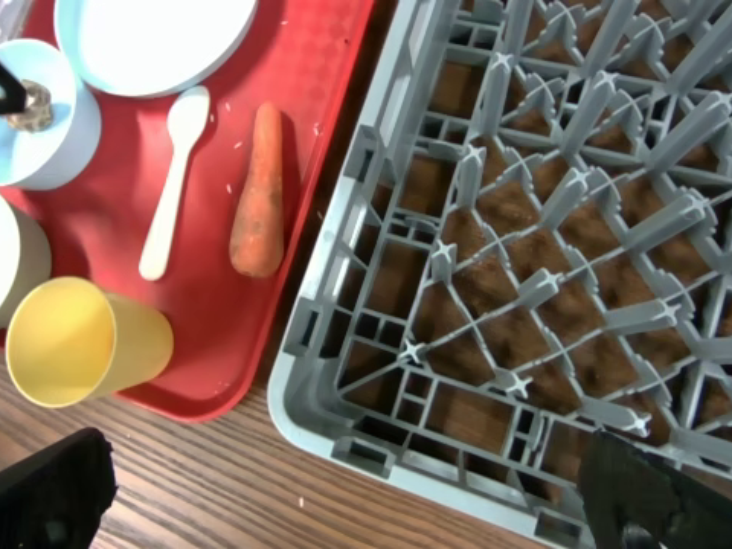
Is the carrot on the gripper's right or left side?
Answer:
left
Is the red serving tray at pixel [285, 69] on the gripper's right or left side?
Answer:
left
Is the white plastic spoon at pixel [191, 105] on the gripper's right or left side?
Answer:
left
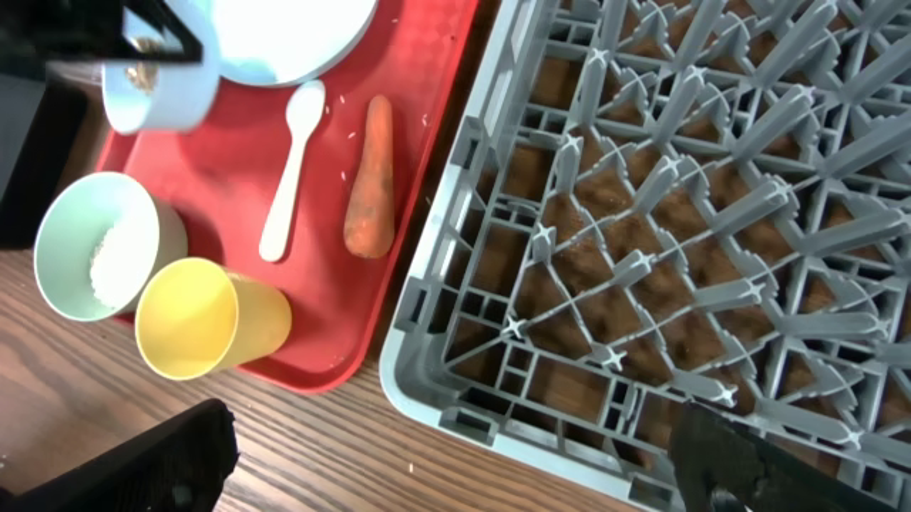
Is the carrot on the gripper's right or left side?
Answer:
left
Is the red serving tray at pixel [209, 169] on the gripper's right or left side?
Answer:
left
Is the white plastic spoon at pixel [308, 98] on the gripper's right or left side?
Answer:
left
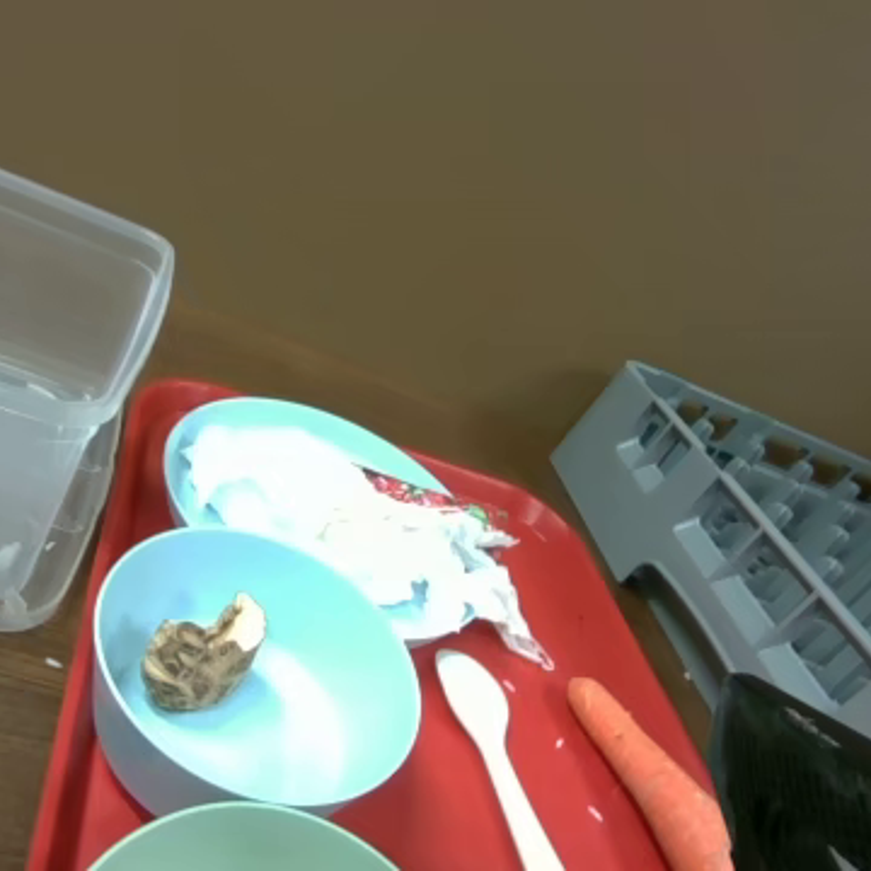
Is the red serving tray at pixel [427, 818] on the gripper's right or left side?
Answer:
right
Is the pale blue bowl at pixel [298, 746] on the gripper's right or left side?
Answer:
left
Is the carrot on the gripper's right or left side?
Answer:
right
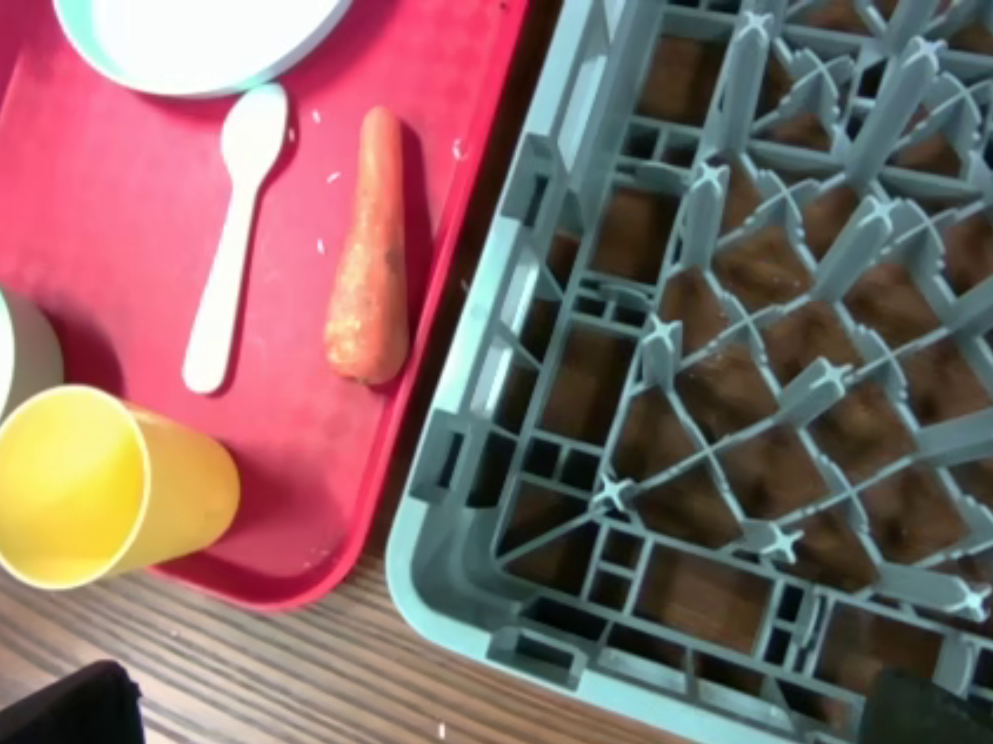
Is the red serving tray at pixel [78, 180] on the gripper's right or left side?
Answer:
left
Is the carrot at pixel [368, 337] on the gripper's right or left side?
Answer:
left
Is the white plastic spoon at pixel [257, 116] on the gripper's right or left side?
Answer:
left
